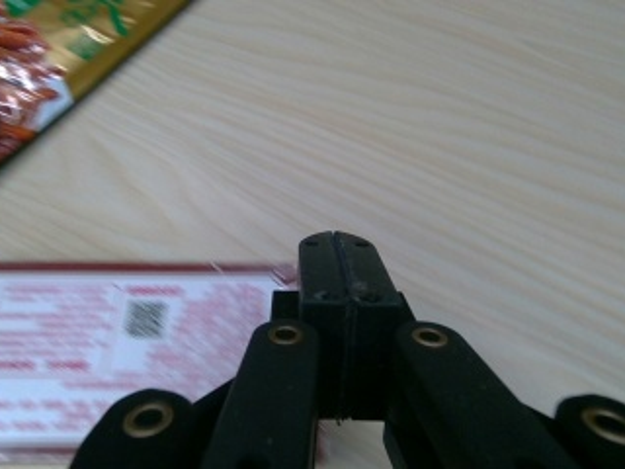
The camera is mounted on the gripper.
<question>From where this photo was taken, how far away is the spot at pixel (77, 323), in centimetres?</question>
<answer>14.8 centimetres from the camera.</answer>
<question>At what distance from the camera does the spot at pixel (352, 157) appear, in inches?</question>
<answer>The depth is 7.5 inches.</answer>
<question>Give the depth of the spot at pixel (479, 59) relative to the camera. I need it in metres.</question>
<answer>0.224 metres.</answer>
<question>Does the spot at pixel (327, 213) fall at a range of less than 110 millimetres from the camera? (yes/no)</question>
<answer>No</answer>
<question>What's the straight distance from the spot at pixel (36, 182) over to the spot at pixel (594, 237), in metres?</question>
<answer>That's roughly 0.233 metres.</answer>
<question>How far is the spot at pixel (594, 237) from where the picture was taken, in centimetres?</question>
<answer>The depth is 17.6 centimetres.</answer>
